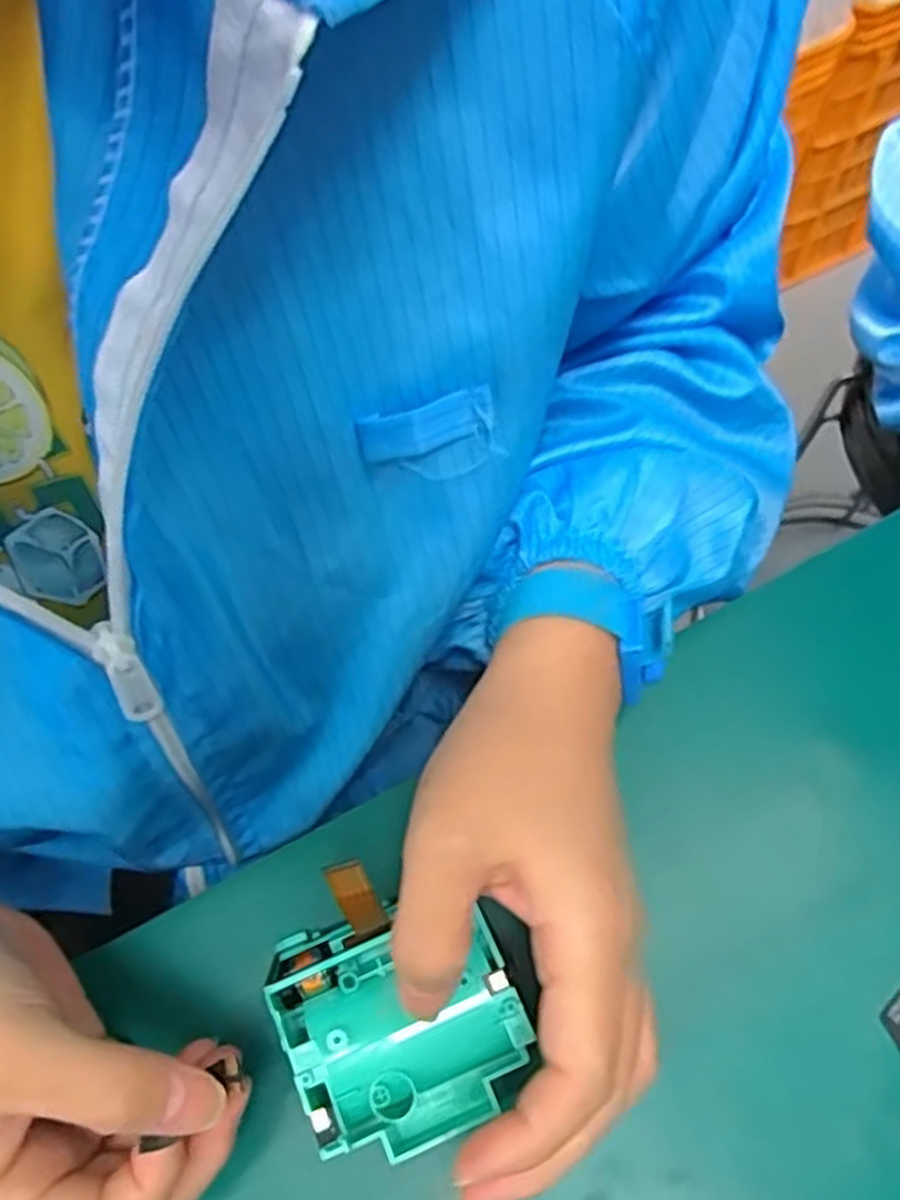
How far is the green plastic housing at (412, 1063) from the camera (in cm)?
28.2
